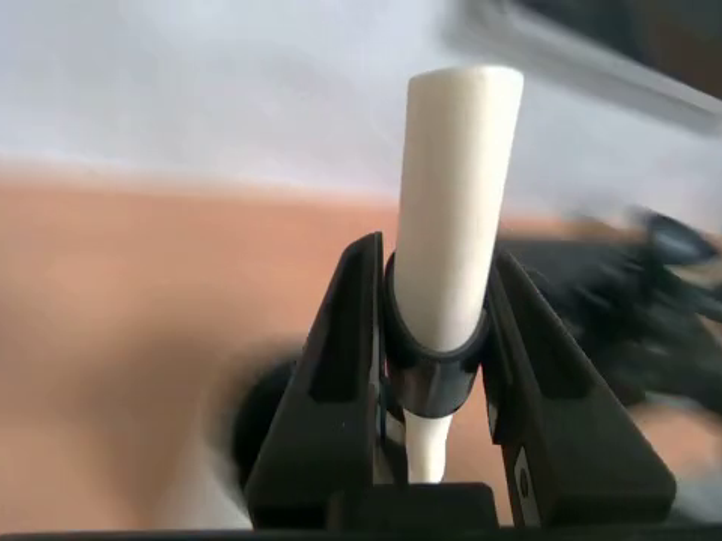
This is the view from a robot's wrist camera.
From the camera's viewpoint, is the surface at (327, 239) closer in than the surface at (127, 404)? No.
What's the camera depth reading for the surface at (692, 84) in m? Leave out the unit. 0.782
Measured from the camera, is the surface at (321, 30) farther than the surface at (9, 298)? Yes.
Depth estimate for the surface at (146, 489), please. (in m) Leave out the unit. 0.432
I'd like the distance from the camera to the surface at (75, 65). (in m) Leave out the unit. 0.566
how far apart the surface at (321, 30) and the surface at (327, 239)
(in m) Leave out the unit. 0.301
